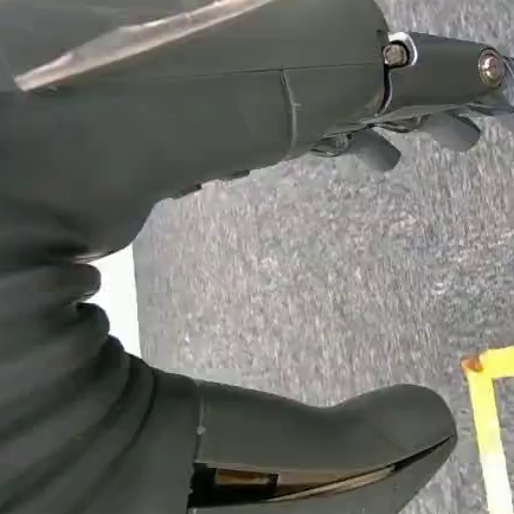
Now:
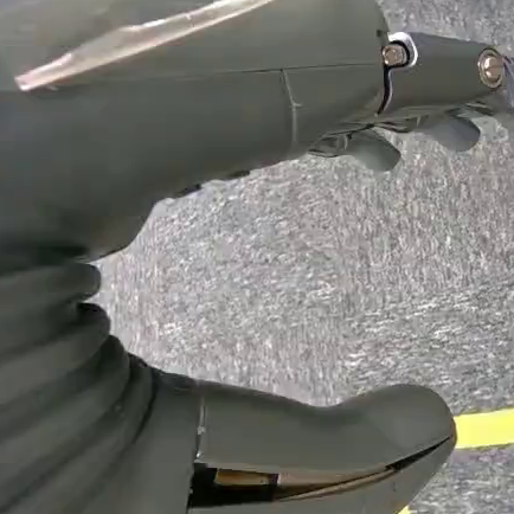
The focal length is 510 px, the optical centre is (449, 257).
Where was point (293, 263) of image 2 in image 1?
[374, 196]
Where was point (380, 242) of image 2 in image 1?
[459, 170]
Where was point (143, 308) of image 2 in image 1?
[242, 244]
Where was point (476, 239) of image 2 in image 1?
out of view
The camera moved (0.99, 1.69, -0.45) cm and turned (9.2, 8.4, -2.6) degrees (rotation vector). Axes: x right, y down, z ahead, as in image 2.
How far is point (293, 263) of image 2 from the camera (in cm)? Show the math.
Match in image 1: (374, 196)
Lens distortion: small
Without the rotation = (374, 196) rotated by (-9.2, -8.4, 2.6) degrees = (297, 273)
Shift in y = 273 - 263 = 10 px
Pixels from centre = 273 - 257 = 16 px
Depth = (focal length · move down - pixels from centre · move ahead) / shift = (510 · 1.69 - 16 · (-0.45)) / 10 = (861.9 - (-7.2)) / 10 = 869.1 / 10 = 86.9 cm
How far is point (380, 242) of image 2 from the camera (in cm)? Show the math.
Match in image 1: (459, 170)
Lens distortion: small
Without the rotation = (459, 170) rotated by (-9.2, -8.4, 2.6) degrees = (386, 251)
Shift in y = 251 - 242 = 9 px, too small to triangulate
Depth by eye ≈ 80.9 cm
